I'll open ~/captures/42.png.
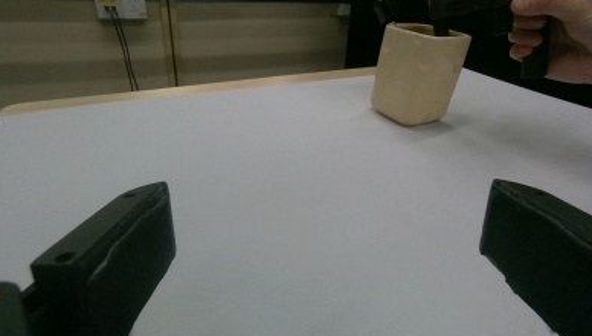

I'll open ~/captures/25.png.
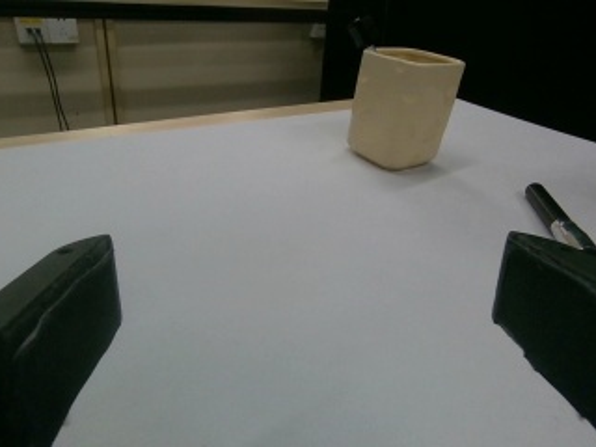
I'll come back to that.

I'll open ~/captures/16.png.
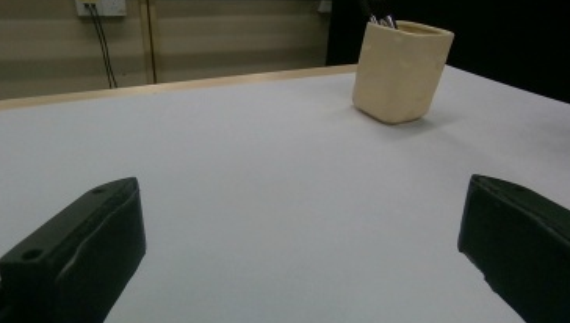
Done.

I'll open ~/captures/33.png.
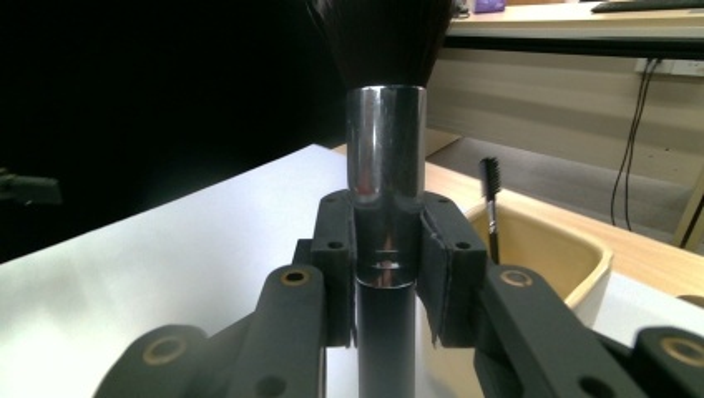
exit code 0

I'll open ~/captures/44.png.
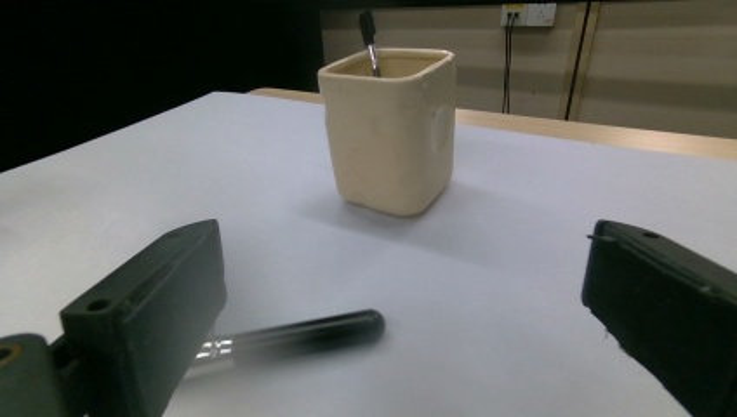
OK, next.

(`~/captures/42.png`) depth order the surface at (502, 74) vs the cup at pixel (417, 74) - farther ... The surface at (502, 74)
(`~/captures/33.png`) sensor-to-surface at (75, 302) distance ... 36.2 cm
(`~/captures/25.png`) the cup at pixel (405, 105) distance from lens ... 39.3 cm
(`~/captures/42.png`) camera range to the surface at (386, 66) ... 40.8 cm
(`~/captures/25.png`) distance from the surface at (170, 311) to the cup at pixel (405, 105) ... 29.1 cm
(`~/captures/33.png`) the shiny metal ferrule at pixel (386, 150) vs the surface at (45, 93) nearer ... The shiny metal ferrule at pixel (386, 150)
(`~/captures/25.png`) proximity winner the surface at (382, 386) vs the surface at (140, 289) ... The surface at (382, 386)
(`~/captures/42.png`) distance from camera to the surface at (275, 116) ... 41.0 cm
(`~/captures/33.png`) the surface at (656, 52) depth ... 77.0 cm
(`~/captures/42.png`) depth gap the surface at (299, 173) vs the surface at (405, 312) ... 11.5 cm
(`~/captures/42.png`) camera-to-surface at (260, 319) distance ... 18.0 cm
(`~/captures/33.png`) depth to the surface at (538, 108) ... 135.7 cm
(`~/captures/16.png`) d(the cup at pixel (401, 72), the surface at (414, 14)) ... 87.7 cm
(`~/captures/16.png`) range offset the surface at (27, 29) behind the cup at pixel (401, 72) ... 74.8 cm
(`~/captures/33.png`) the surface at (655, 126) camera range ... 112.9 cm
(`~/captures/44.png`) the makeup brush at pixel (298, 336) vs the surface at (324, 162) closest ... The makeup brush at pixel (298, 336)
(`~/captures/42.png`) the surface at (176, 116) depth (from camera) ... 38.6 cm
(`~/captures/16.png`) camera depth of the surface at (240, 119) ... 39.9 cm
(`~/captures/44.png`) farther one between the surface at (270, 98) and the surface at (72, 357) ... The surface at (270, 98)
